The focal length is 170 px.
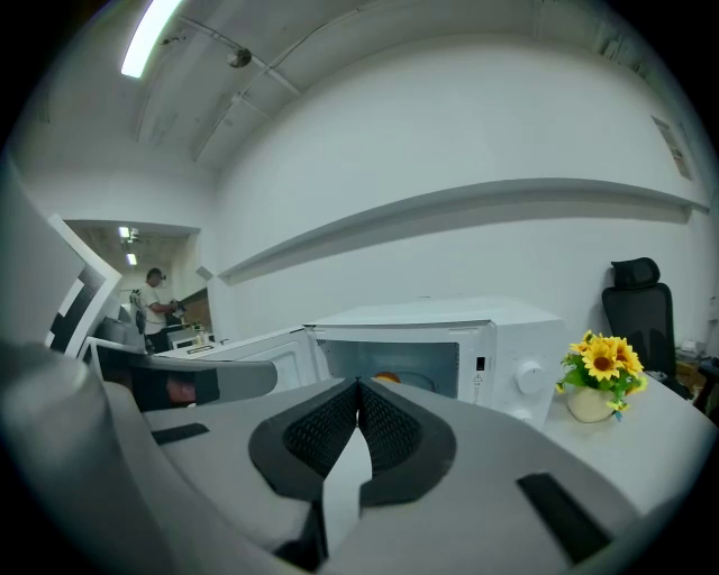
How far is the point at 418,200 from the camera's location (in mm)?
783

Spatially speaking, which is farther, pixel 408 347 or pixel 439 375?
pixel 408 347

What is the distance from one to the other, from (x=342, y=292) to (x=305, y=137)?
125.0 centimetres

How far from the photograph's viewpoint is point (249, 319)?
5.610 ft

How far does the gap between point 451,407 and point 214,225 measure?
2765 millimetres

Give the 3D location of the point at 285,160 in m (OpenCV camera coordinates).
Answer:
(-0.602, -1.067, 1.106)

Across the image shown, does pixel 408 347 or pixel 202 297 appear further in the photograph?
pixel 202 297

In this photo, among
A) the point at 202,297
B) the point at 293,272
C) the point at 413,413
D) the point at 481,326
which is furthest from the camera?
the point at 202,297

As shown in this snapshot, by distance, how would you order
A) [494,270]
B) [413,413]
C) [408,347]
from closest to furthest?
[413,413] < [408,347] < [494,270]

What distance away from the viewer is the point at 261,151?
1.255 m

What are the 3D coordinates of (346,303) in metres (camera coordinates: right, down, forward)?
(-0.092, 0.084, 1.131)

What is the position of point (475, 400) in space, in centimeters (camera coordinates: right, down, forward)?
(18.2, 17.2, 20.9)

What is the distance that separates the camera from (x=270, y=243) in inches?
48.31

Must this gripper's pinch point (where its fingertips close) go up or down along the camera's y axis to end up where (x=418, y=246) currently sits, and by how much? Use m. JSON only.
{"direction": "up", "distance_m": 0.305}

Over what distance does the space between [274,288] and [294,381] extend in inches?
52.31

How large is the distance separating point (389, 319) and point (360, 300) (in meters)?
0.784

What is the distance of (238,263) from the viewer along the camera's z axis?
147.7 centimetres

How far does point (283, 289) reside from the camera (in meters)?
1.394

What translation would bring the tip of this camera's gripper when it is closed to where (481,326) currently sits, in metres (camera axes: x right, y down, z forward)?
(0.177, -0.004, 0.099)

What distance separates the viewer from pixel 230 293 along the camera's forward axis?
1.891 metres

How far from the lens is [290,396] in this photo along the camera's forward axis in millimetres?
76

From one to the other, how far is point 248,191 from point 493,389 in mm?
2058

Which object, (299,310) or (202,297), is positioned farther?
(202,297)

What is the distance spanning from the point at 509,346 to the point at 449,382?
282 millimetres

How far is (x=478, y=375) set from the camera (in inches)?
8.22

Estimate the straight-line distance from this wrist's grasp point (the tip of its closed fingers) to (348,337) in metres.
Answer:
0.206

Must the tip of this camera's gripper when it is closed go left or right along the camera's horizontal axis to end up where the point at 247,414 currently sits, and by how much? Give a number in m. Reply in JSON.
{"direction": "left", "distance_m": 0.041}
